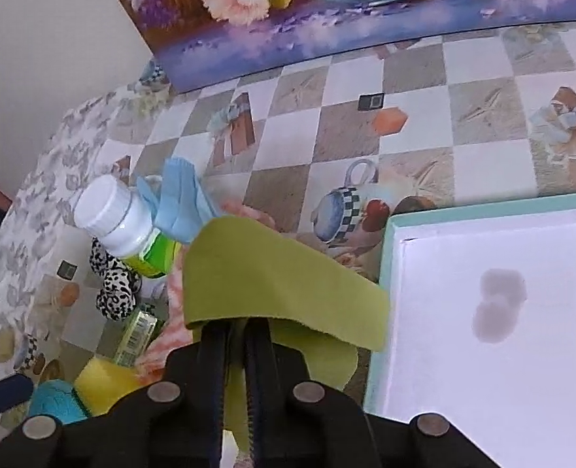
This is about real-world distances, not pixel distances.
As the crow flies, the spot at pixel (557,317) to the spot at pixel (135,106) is 55.5 centimeters.
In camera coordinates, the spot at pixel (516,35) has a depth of 30.5 centimeters.
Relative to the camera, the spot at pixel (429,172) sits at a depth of 28.8 centimeters.
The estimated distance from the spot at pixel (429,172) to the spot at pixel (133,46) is 52.0 centimeters.
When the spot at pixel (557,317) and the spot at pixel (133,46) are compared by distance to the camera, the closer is the spot at pixel (557,317).
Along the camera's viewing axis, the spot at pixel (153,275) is 34.3 centimeters out.
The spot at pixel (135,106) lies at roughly 52.7 centimeters from the camera.
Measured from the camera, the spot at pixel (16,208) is 62.4 centimeters away.
